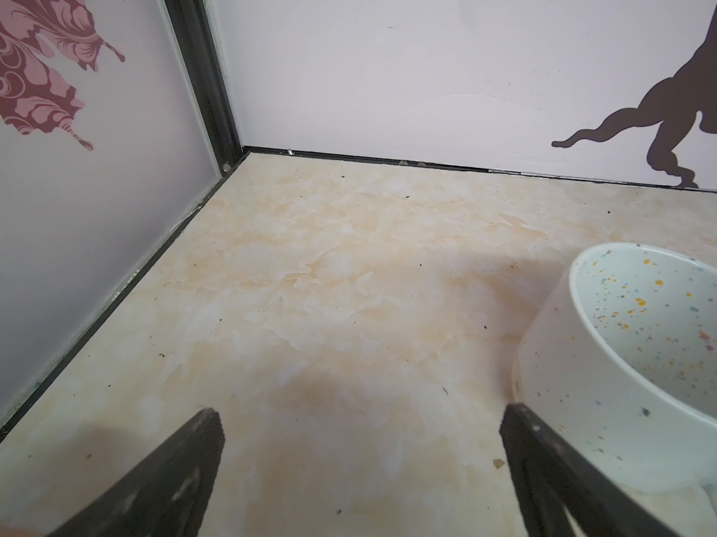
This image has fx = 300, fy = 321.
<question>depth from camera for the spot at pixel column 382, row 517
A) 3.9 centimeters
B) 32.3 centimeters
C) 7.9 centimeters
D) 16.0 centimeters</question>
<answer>D</answer>
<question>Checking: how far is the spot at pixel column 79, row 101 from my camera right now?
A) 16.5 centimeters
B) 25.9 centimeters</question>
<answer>B</answer>
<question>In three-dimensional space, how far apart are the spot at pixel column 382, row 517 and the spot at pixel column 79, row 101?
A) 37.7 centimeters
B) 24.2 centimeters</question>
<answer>A</answer>
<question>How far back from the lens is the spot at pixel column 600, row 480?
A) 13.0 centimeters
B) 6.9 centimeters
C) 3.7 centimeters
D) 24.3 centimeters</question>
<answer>B</answer>
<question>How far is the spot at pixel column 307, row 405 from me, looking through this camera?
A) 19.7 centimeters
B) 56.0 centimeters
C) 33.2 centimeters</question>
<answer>A</answer>
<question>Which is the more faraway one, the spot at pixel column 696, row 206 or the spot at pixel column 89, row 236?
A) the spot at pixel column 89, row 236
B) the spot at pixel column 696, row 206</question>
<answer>B</answer>
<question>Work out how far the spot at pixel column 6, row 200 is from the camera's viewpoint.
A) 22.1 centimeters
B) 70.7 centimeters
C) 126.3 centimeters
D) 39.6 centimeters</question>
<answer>A</answer>
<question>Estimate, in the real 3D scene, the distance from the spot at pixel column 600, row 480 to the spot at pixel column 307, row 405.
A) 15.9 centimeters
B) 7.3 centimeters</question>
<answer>A</answer>
